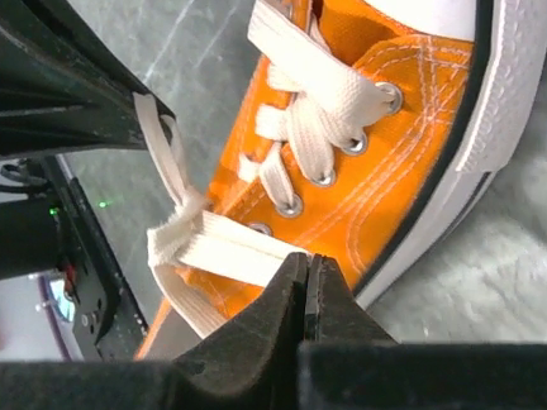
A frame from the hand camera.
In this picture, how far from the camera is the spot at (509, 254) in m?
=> 0.167 m
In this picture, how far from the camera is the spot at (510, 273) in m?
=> 0.167 m
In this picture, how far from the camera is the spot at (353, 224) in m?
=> 0.170 m
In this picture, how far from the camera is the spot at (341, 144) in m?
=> 0.162 m
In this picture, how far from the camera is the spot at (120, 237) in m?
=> 0.416 m
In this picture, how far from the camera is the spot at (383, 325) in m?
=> 0.215 m
